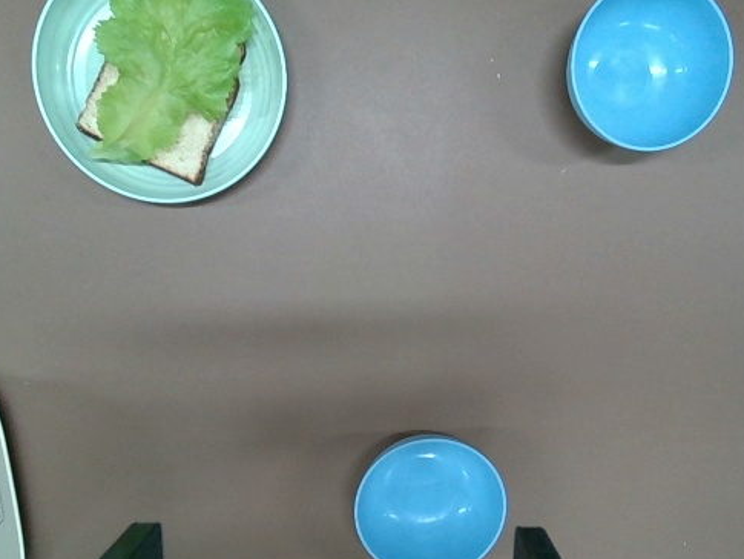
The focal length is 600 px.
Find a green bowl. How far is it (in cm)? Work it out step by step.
Position in the image: (69, 62)
Edges: (42, 14), (275, 131)
Size in the image = √((275 − 42)² + (131 − 14)²) = 261 px
Real size ≈ 19.9 cm
Distance from the camera = focal length × real size / size in the image = 600 × 19.9 / 261 = 45.7 cm
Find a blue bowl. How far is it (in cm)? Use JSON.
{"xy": [648, 76], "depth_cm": 51.7}
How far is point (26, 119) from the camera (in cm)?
49.3
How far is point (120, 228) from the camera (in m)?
0.513
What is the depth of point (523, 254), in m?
0.540
